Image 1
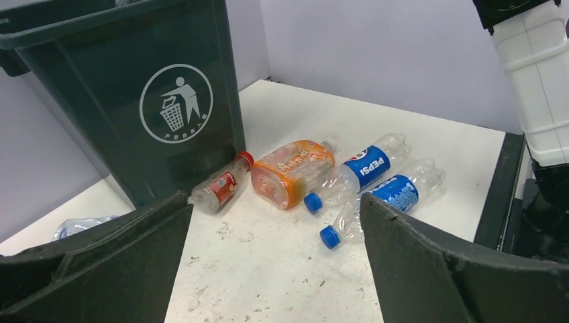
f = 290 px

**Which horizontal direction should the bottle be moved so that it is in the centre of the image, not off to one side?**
Left.

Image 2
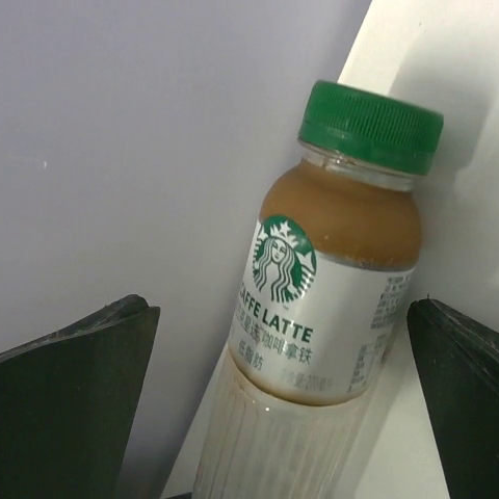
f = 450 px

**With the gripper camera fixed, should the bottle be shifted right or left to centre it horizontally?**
Left.

